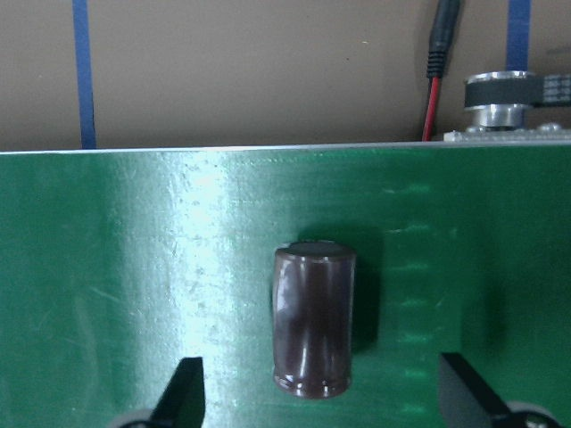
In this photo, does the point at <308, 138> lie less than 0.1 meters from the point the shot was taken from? no
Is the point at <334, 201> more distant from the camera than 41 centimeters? no
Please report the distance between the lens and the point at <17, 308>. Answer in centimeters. 20.7 centimeters
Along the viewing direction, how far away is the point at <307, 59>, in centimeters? 22.2 centimeters
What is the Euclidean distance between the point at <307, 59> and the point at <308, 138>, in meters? 0.042 meters
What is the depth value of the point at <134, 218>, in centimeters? 18.7 centimeters
